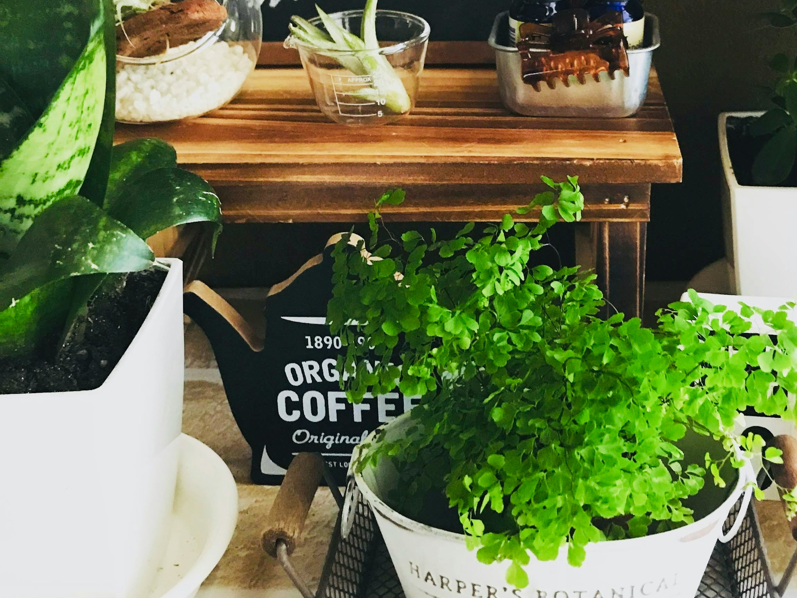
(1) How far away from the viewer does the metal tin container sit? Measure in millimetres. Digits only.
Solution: 733
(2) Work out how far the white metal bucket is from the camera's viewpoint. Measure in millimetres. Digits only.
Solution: 565
